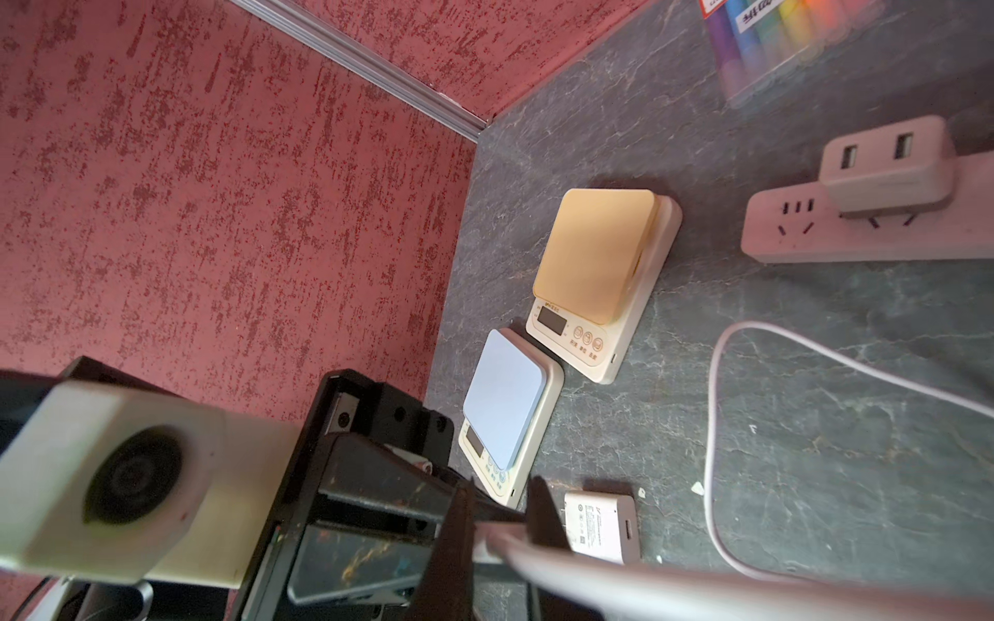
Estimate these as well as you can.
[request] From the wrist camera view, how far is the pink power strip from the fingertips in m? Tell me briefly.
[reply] Estimated at 0.255 meters.
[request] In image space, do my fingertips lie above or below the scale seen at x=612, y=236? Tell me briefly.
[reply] In the picture, the fingertips are below the scale seen at x=612, y=236.
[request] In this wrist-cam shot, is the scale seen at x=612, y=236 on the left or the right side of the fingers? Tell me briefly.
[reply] Should be right.
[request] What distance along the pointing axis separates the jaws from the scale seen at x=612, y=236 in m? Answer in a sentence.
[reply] The scale seen at x=612, y=236 is 0.269 meters ahead.
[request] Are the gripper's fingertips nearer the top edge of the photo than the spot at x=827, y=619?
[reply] Yes.
